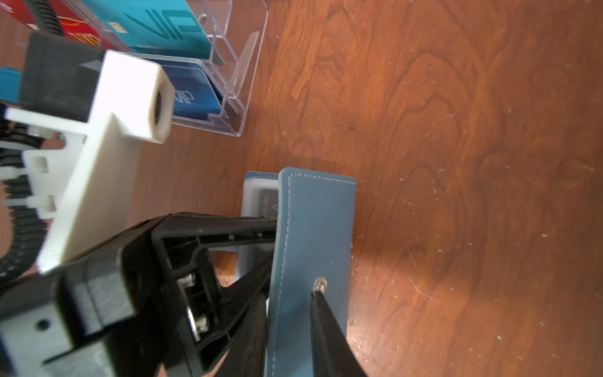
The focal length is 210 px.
- What's the camera depth reading for the surface at (46,191)? (in cm)
= 8.8
- What's the camera depth reading for the surface at (233,170)? (in cm)
= 18.1
- What's the camera depth reading for the surface at (198,68)? (in cm)
= 13.2
